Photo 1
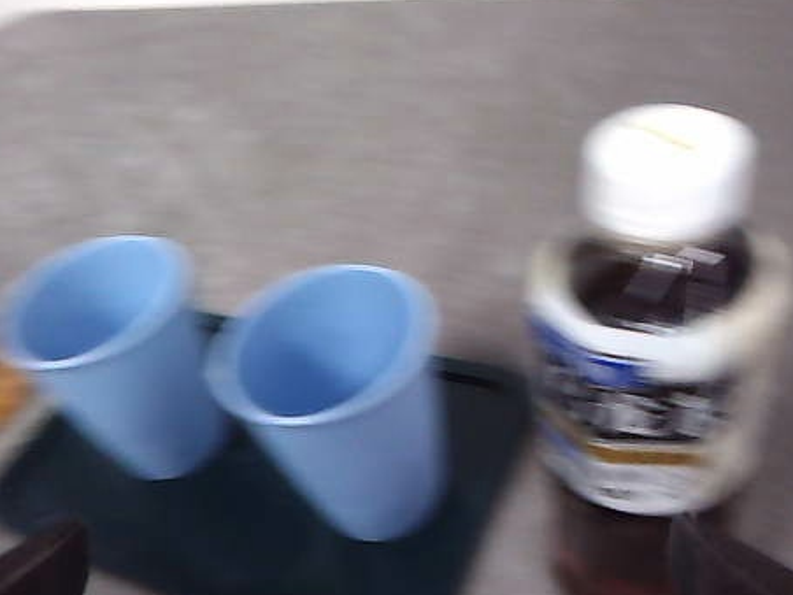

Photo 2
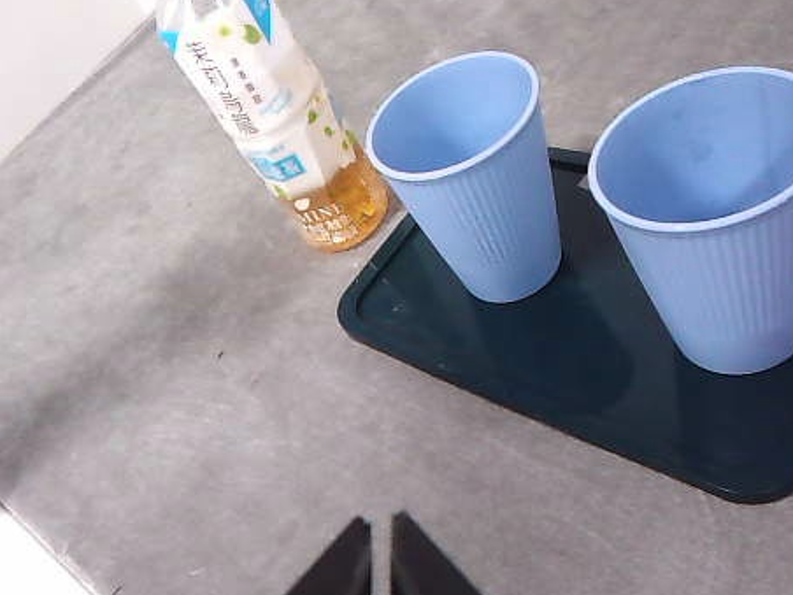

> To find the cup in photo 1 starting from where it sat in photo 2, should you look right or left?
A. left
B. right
A
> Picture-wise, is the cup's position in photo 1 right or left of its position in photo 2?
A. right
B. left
B
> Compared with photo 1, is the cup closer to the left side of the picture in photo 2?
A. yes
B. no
B
